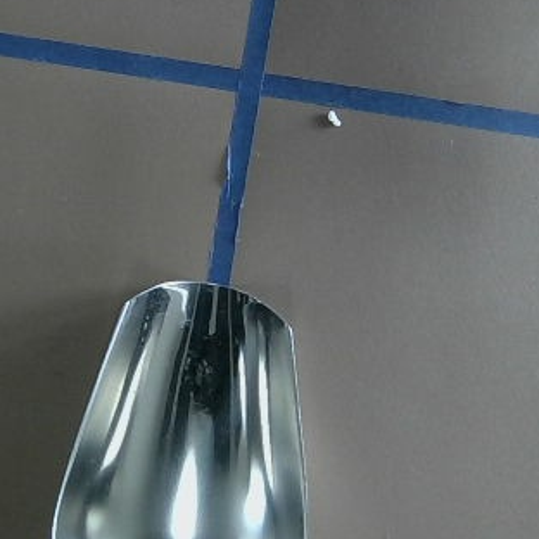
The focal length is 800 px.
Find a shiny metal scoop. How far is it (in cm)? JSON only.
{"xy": [182, 505], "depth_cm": 31.3}
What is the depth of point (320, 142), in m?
0.345
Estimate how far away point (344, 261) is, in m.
0.343
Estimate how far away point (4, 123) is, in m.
0.345
